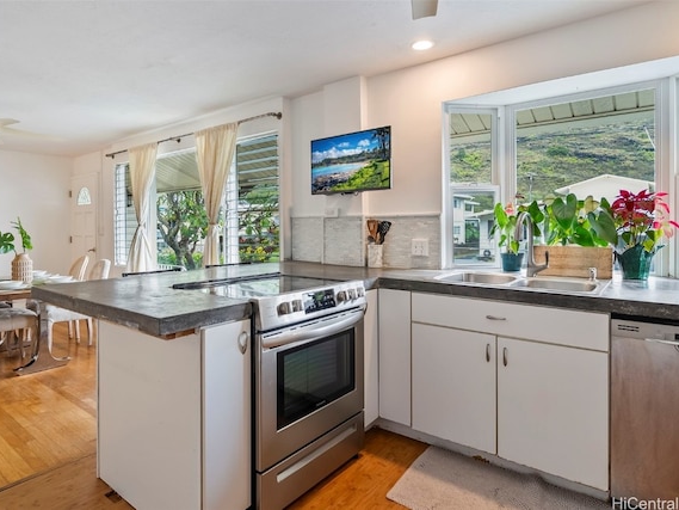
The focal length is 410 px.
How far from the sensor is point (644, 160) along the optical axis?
7.80 ft

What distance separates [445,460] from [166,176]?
13.5ft

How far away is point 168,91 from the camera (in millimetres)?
3290

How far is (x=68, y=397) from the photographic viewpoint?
2.87m

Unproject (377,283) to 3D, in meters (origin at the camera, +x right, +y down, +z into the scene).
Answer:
(0.21, 0.16, 2.34)

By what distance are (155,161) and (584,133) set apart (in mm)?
4159

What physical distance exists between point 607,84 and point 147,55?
280cm

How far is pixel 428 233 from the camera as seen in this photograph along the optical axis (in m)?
2.80

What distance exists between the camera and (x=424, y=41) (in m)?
2.43

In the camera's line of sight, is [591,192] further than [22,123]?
No

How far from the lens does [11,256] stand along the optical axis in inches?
226

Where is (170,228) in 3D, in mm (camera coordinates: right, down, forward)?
(-1958, -303, 4676)

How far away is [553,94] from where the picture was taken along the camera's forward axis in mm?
2586

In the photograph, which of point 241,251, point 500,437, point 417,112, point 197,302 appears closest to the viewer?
point 197,302

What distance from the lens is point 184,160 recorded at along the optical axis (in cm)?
448

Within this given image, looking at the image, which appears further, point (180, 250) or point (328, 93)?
point (180, 250)

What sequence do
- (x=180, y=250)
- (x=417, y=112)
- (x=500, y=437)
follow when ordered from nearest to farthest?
1. (x=500, y=437)
2. (x=417, y=112)
3. (x=180, y=250)

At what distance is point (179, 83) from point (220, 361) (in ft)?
8.21

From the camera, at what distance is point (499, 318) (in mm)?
1945

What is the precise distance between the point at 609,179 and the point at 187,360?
251 centimetres

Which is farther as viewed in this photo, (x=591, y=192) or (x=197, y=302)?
(x=591, y=192)

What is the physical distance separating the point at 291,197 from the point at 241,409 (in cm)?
222

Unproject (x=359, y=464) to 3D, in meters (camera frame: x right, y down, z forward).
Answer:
(0.10, 1.06, 2.09)
